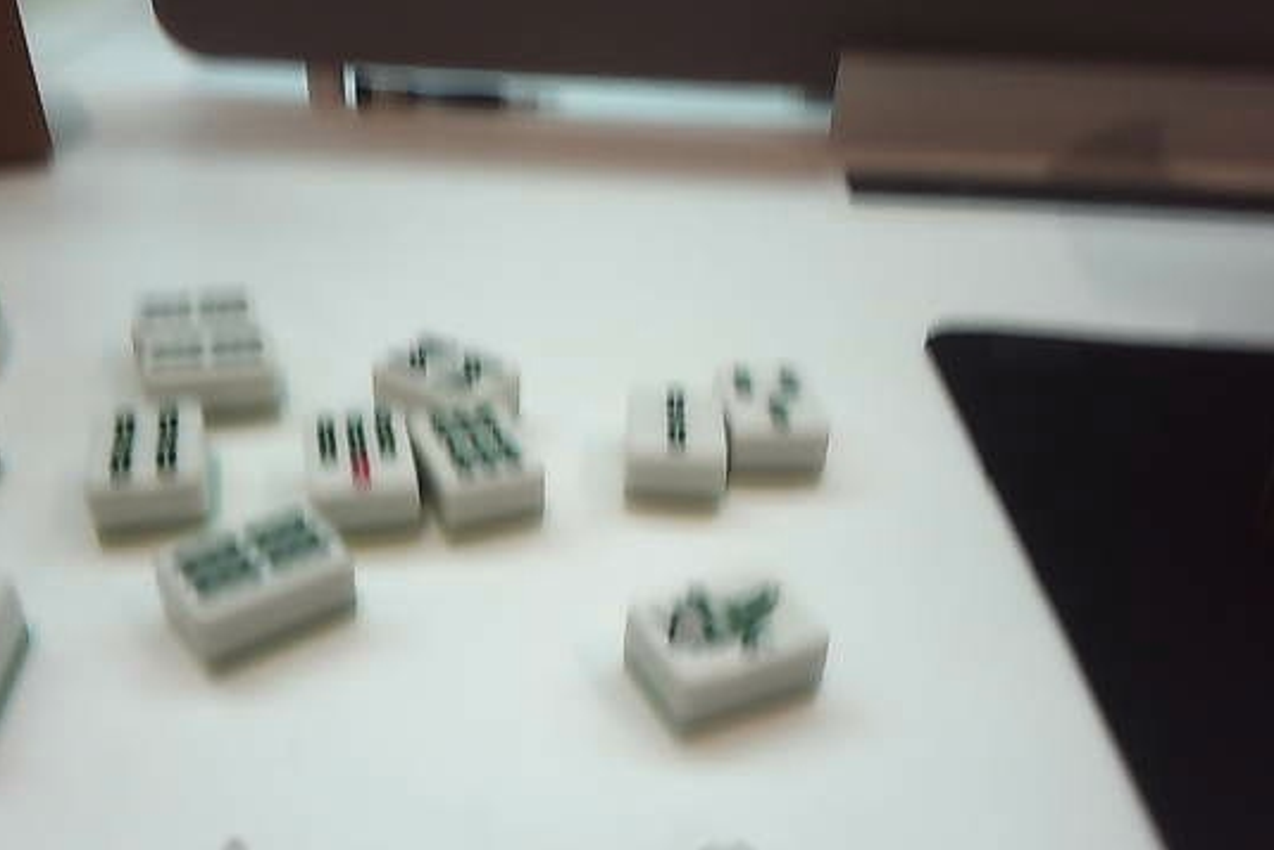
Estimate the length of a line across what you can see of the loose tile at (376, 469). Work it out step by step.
Real span ≈ 3.1 cm
Edge pixels: (308, 477), (415, 465)
Span in pixels = √((415 − 308)² + (477 − 465)²) = 108 px
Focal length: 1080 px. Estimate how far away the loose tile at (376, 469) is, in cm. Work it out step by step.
Depth = focal length × real span ÷ span in pixels = 1080 × 3.1 ÷ 108 = 31.0 cm
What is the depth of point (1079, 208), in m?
0.60
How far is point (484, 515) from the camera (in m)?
0.33
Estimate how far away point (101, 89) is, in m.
0.71
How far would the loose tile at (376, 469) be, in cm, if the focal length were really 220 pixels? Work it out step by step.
Depth = focal length × real span ÷ span in pixels = 220 × 3.1 ÷ 108 = 6.3 cm
